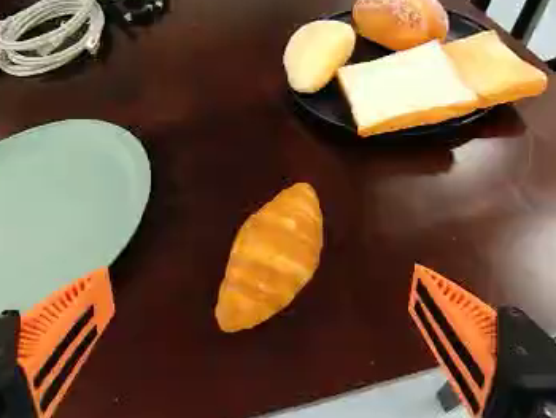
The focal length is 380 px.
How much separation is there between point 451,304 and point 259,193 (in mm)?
243

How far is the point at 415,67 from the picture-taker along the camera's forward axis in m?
0.395

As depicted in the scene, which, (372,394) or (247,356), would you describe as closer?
(247,356)

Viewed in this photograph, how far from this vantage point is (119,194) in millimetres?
377

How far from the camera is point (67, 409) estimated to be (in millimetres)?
275

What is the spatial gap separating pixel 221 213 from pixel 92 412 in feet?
0.611

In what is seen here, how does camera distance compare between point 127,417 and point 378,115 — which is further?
point 378,115

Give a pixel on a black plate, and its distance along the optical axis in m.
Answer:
(328, 110), 0.422 m

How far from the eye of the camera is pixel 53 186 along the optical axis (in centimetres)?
39.6

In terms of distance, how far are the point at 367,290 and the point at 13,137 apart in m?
0.441

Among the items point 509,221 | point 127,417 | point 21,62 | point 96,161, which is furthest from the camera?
point 21,62

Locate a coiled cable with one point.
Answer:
[48,29]

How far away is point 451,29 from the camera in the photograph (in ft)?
1.554

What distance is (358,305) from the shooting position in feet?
0.985

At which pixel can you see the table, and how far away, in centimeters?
(370, 255), 32.4 centimeters

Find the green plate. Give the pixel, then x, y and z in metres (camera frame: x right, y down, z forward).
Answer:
[24, 221], at (-0.258, 0.013, 0.374)

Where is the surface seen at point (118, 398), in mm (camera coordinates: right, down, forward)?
(-116, 138, 276)

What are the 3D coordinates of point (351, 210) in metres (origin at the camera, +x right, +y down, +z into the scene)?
(0.067, 0.001, 0.352)

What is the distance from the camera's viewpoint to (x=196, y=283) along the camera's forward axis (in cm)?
32.3

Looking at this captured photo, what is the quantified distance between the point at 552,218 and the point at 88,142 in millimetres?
466

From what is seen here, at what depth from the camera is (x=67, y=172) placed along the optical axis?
1.330 feet
